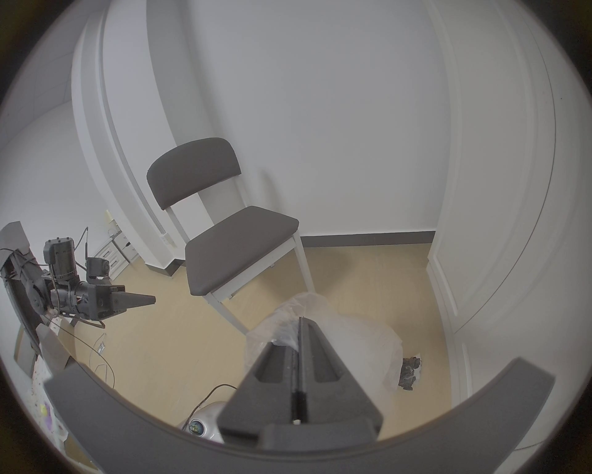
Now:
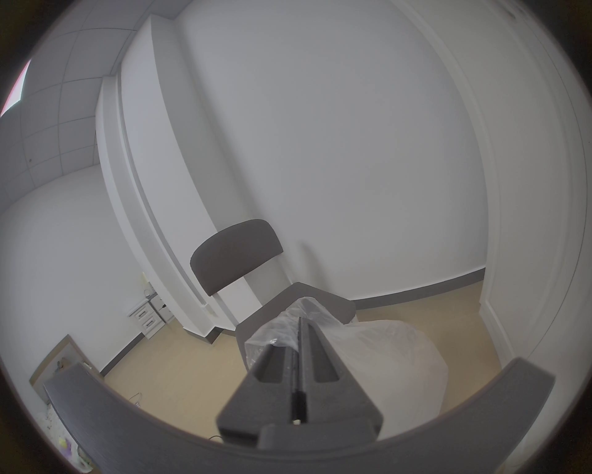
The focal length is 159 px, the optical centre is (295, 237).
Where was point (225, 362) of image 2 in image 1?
[182, 291]
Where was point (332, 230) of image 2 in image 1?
[293, 160]
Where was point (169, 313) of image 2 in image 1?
[132, 251]
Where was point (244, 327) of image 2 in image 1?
[194, 245]
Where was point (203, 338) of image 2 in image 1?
[163, 270]
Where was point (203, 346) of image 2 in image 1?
[163, 279]
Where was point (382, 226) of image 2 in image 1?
[342, 163]
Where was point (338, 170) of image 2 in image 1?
[307, 100]
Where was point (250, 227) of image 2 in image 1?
[211, 145]
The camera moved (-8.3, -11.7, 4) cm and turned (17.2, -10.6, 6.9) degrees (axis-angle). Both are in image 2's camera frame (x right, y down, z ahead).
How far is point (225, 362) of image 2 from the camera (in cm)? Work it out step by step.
Match in image 1: (182, 291)
Lens distortion: too large to triangulate
Depth ≈ 91.3 cm
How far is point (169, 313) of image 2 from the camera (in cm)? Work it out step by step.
Match in image 1: (132, 251)
Lens distortion: too large to triangulate
Depth ≈ 187.8 cm
